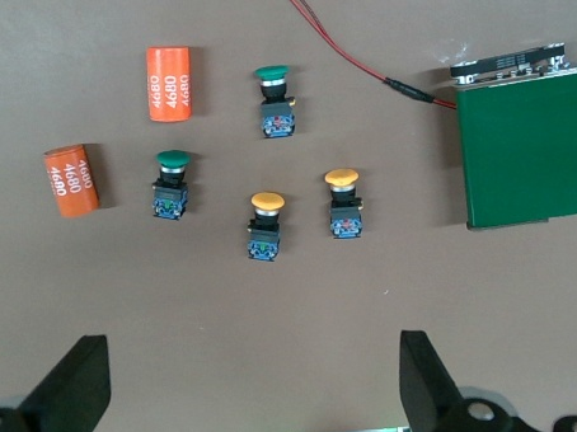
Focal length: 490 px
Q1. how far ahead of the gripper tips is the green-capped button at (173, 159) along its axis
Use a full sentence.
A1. Looking down the gripper's axis, the fingertips are behind the green-capped button at (173, 159) by 41.7 centimetres.

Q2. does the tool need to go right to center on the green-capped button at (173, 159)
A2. No

